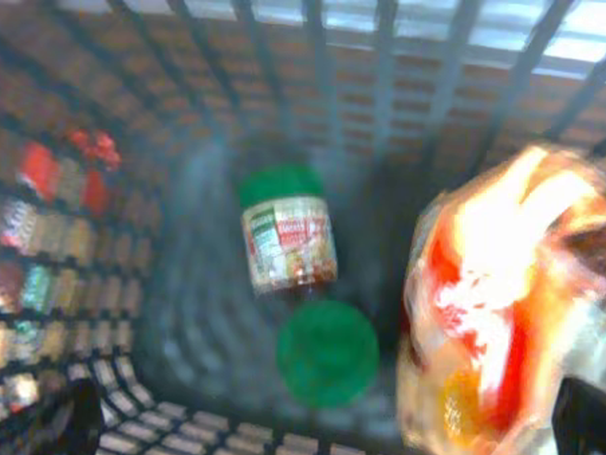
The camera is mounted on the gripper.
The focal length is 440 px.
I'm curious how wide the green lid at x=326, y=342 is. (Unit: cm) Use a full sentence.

To grasp the green lid at x=326, y=342, the gripper must open about 6.5 cm.

